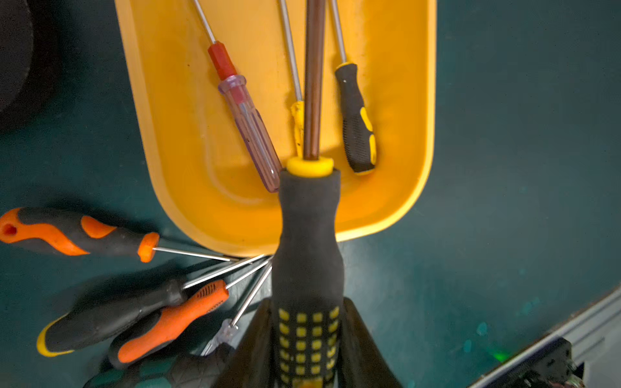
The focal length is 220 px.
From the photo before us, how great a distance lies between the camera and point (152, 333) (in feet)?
0.503

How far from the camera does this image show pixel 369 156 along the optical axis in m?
0.176

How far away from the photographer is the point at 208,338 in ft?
0.618

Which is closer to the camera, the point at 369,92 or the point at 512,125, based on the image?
the point at 369,92

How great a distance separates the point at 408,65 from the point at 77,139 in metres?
0.227

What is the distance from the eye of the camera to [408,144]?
152 millimetres

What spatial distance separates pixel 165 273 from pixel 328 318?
0.168 m

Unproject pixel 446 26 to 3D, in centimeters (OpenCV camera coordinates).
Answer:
(13.0, -14.3, 20.3)

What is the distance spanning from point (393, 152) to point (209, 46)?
0.496 ft

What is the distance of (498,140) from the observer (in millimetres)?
240

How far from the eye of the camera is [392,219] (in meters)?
0.143

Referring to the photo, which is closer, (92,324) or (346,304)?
(346,304)

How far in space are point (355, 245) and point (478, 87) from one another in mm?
198

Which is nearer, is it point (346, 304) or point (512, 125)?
point (346, 304)

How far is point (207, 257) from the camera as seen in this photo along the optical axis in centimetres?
17.7

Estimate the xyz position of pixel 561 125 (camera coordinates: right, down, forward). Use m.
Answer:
(0.308, -0.072, 0.262)

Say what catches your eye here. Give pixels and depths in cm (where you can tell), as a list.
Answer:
- desktop (503, 168): 24.8 cm
- storage box (413, 151): 14.9 cm
- black-and-yellow screwdriver (309, 227)

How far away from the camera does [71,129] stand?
0.473ft
